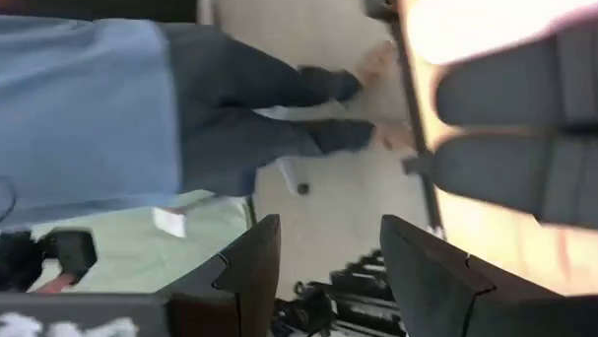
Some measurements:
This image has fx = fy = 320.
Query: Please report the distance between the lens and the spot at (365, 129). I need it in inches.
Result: about 44 in
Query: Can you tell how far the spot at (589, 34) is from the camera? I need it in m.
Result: about 0.25 m
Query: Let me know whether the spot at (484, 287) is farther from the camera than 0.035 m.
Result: yes
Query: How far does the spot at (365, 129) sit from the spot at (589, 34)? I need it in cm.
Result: about 87 cm
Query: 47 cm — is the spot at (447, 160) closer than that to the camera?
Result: yes
